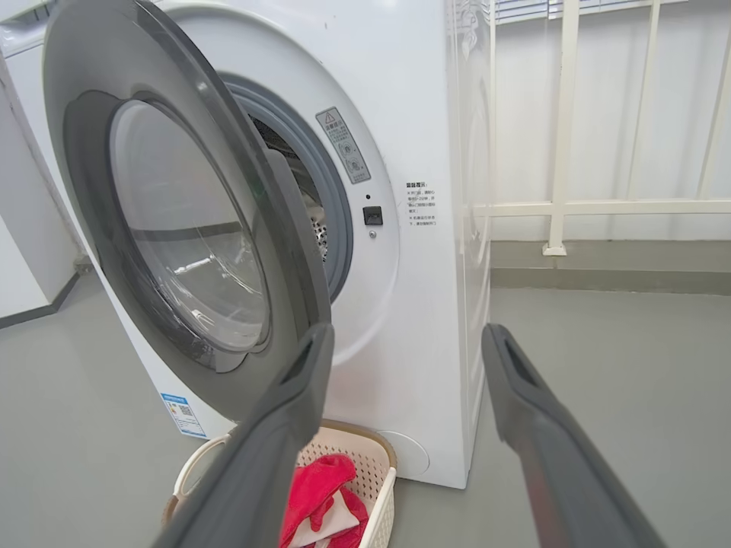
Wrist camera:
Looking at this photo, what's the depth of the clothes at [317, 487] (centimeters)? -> 47.4 cm, roughly.
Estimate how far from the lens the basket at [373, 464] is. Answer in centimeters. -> Roughly 53.6 cm from the viewpoint.
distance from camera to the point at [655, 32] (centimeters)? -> About 88.9 cm from the camera.
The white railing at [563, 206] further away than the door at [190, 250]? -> Yes
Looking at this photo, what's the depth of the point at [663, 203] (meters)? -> The point at [663, 203] sits about 1.020 m away.
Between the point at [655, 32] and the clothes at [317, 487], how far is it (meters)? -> Around 1.286 m.
